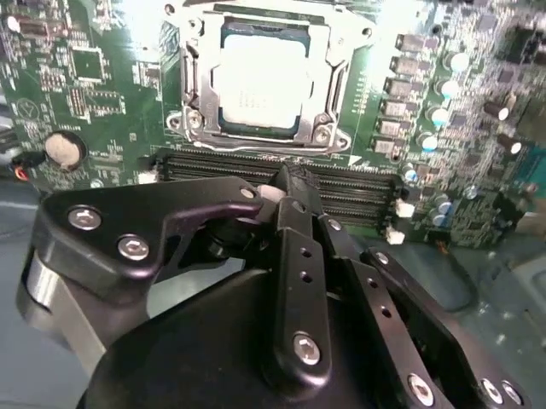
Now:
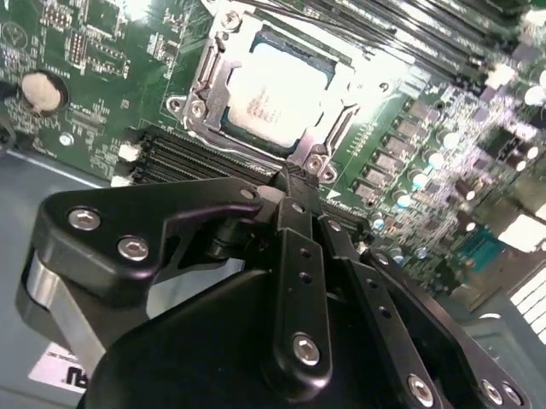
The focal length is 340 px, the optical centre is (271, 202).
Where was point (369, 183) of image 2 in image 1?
[387, 137]
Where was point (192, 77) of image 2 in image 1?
[179, 91]
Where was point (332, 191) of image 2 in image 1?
[351, 156]
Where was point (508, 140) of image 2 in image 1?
[528, 38]
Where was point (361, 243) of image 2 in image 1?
[398, 200]
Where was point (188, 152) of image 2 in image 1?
[200, 163]
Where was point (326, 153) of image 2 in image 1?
[331, 121]
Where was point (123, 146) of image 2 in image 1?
[141, 175]
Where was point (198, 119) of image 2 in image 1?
[199, 129]
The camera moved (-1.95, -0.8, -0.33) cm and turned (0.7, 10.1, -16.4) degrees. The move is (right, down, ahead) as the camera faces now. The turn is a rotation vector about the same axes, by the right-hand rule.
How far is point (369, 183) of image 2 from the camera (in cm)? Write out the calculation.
Match in image 1: (387, 137)
Lens distortion: small
Without the rotation = (387, 137) rotated by (-0.7, -10.1, 16.4) degrees = (336, 170)
Parallax in x = 336 − 369 = -33 px
Pixels from centre = 336 − 271 = 65 px
Depth = (focal length × move right − pixels from centre × move ahead) / parallax = (340 × (-1.95) − 65 × (-0.33)) / (-33) = (-663 − (-21.45)) / (-33) = -641.55 / (-33) = 19.4 cm
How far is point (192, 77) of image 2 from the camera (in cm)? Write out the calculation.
Match in image 1: (179, 91)
Lens distortion: small
Without the rotation = (179, 91) rotated by (-0.7, -10.1, 16.4) degrees = (150, 58)
Parallax in x = 150 − 192 = -42 px
Pixels from centre = 150 − 271 = -121 px
Depth = (focal length × move right − pixels from centre × move ahead) / parallax = (340 × (-1.95) − (-121) × (-0.33)) / (-42) = (-663 − 39.93) / (-42) = -702.93 / (-42) = 16.7 cm
